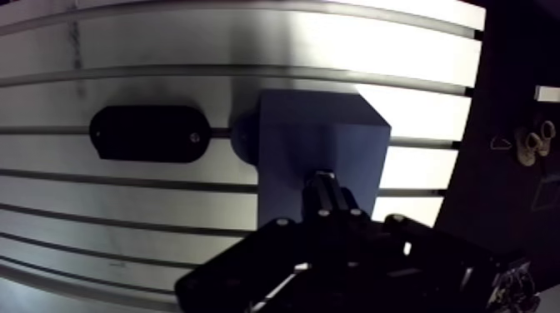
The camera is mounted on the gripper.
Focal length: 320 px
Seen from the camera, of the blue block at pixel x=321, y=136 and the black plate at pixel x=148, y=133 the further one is the black plate.
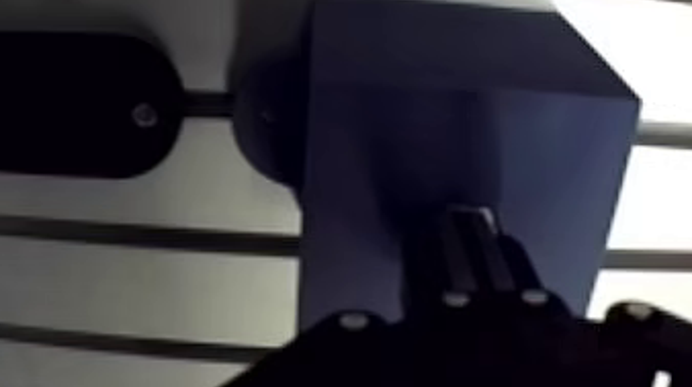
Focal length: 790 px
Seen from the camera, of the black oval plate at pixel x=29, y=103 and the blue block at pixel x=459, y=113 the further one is the black oval plate.
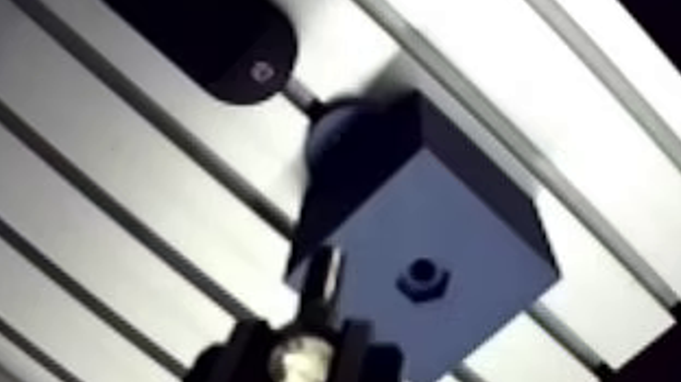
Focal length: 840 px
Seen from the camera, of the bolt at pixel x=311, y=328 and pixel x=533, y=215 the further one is pixel x=533, y=215.
